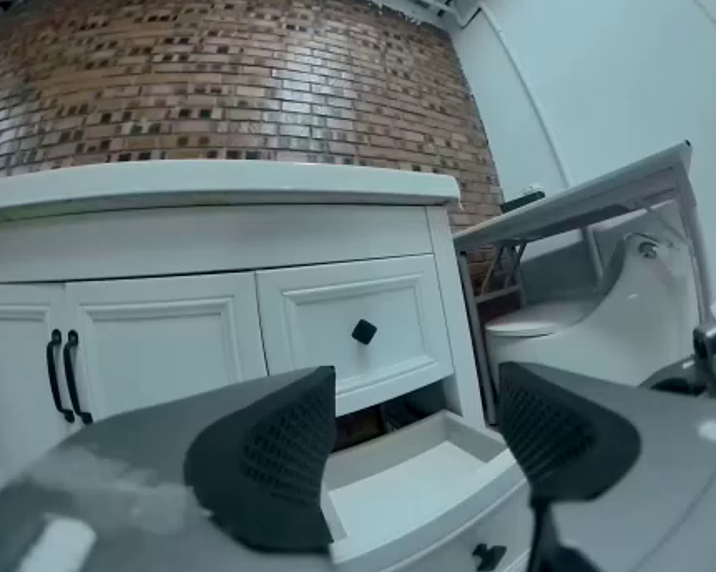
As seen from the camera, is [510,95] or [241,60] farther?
[510,95]

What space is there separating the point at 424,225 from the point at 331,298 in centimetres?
20.4

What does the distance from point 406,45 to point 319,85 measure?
63.1 centimetres

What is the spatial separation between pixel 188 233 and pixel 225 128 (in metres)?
0.648

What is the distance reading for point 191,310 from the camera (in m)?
0.312

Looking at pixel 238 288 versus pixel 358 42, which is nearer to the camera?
pixel 238 288

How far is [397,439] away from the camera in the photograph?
38.0 centimetres

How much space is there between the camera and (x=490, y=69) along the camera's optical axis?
0.874 m

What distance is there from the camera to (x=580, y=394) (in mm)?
50

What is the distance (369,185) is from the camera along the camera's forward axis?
0.358 metres

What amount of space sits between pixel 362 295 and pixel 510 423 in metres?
0.310

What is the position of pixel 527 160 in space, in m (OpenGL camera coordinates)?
(0.747, 0.545, -0.858)

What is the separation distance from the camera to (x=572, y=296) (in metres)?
0.631

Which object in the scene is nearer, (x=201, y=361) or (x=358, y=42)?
(x=201, y=361)

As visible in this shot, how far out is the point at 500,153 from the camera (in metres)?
0.969

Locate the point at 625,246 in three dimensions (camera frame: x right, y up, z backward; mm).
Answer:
(614, 61, -379)

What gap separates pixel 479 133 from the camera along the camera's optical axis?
40.21 inches

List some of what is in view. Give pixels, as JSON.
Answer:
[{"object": "drawer", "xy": [411, 479]}]
